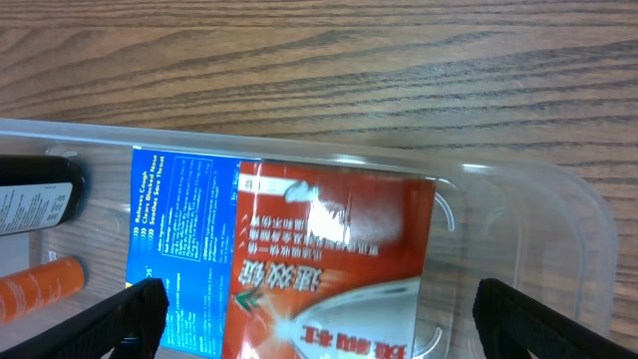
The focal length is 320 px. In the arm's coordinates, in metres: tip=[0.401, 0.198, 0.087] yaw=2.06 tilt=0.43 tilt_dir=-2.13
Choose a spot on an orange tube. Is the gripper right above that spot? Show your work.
Orange tube: at (38, 285)
Where the gripper would land: (328, 272)
Error right in the image ≈ -0.202 m
Error up in the image ≈ -0.043 m
Image right, in the arm's axes = (cos(yaw), sin(yaw)) = (cos(2.06), sin(2.06)) = (-0.470, 0.883)
Image up, in the arm's axes = (-sin(yaw), cos(yaw)) = (-0.883, -0.470)
Move = error right · image right + error up · image up = -0.202 · (-0.470, 0.883) + (-0.043) · (-0.883, -0.470) = (0.133, -0.158) m
Target = tip + move = (0.401, 0.198) + (0.133, -0.158) = (0.534, 0.040) m
Distance to move = √(0.133² + (-0.158)²) = 0.207 m
Lined up (within 0.02 m)? 0.207 ≥ 0.02, so no
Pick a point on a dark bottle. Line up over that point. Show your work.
Dark bottle: at (41, 179)
Where the gripper would land: (328, 272)
Error right in the image ≈ -0.195 m
Error up in the image ≈ 0.027 m
Image right, in the arm's axes = (cos(yaw), sin(yaw)) = (cos(2.06), sin(2.06)) = (-0.470, 0.883)
Image up, in the arm's axes = (-sin(yaw), cos(yaw)) = (-0.883, -0.470)
Move = error right · image right + error up · image up = -0.195 · (-0.470, 0.883) + 0.027 · (-0.883, -0.470) = (0.068, -0.185) m
Target = tip + move = (0.401, 0.198) + (0.068, -0.185) = (0.469, 0.013) m
Distance to move = √(0.068² + (-0.185)²) = 0.197 m
Already lined up (within 0.02 m)? 0.197 ≥ 0.02, so no
